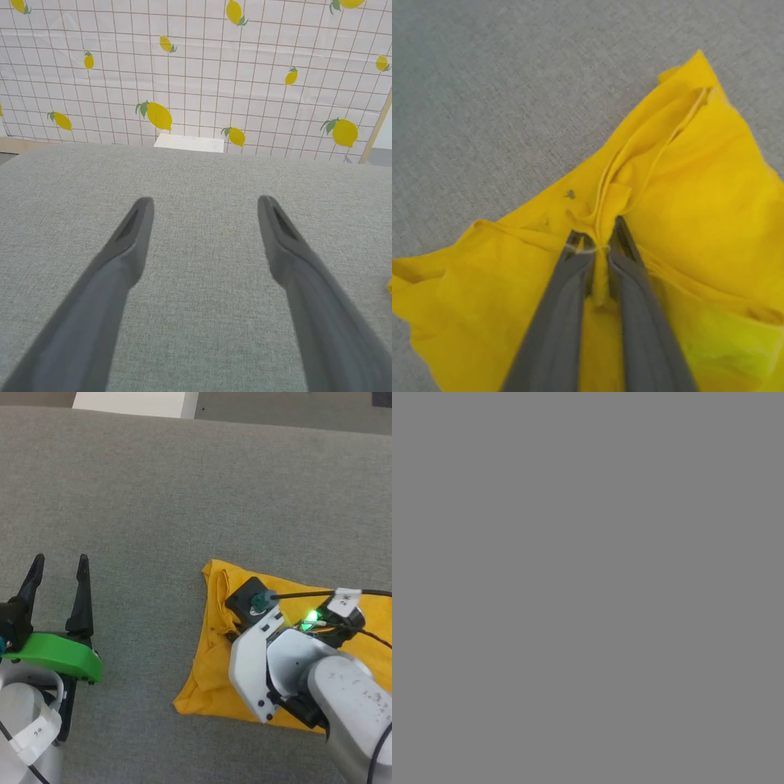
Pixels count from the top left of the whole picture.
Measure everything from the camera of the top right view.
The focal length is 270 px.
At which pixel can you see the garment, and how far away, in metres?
[731,217], 0.109 metres

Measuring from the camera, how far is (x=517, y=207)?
12.8cm

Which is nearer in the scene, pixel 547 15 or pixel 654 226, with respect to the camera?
pixel 654 226

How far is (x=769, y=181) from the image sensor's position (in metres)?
0.11

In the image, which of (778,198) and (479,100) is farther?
(479,100)

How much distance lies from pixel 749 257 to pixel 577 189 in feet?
0.24

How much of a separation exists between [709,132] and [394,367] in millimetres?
173

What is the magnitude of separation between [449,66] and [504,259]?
114mm

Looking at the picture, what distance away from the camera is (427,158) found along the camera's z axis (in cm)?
13.8

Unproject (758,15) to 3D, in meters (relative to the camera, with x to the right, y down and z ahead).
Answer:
(0.099, -0.104, 0.151)

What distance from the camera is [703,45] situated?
0.477ft

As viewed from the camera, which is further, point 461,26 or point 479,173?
point 461,26

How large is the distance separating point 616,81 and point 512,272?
0.351 feet

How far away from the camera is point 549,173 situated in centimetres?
13.0

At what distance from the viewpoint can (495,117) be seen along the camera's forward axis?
0.14 meters

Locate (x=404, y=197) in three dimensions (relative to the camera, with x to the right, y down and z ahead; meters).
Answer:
(-0.091, 0.001, 0.134)

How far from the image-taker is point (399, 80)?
0.15 metres

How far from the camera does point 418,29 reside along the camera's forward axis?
0.16m
